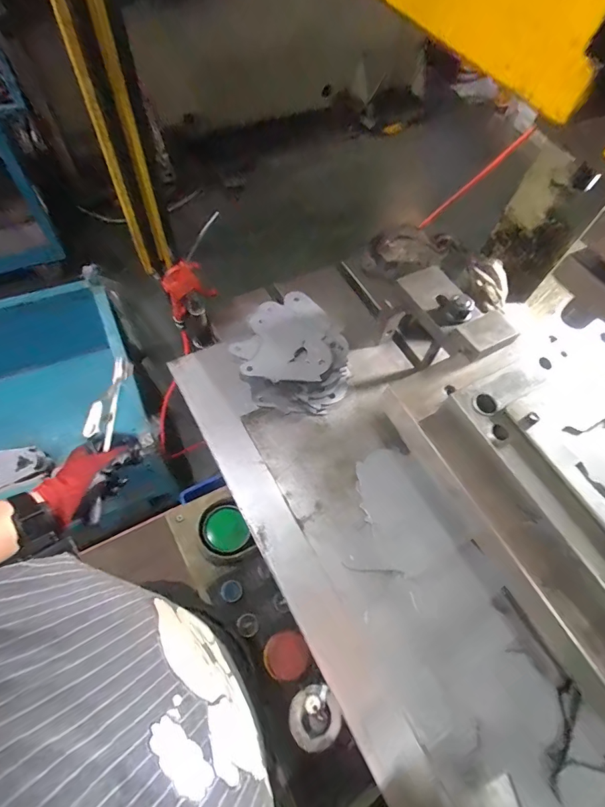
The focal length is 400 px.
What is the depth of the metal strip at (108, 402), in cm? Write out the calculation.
Opposite edges: (124, 358), (97, 449)
Real span ≈ 14.4 cm
Apparent span = √((124 − 97)² + (449 − 358)²) = 95 px
Depth = focal length × real span / apparent span = 400 × 14.4 / 95 = 60.6 cm
